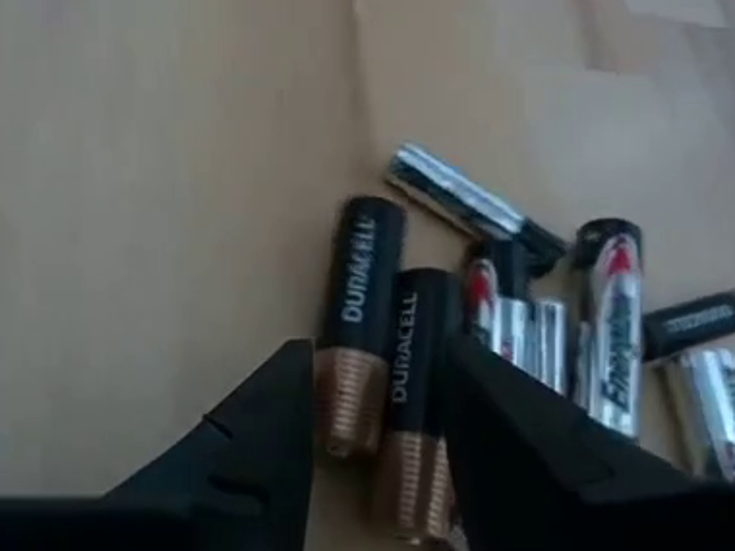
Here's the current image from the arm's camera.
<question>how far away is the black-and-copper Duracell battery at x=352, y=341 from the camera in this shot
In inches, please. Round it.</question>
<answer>4 inches</answer>
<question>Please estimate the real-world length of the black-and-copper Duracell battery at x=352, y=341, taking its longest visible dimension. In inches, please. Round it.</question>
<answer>2 inches</answer>
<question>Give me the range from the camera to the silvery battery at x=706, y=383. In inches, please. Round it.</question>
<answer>5 inches</answer>
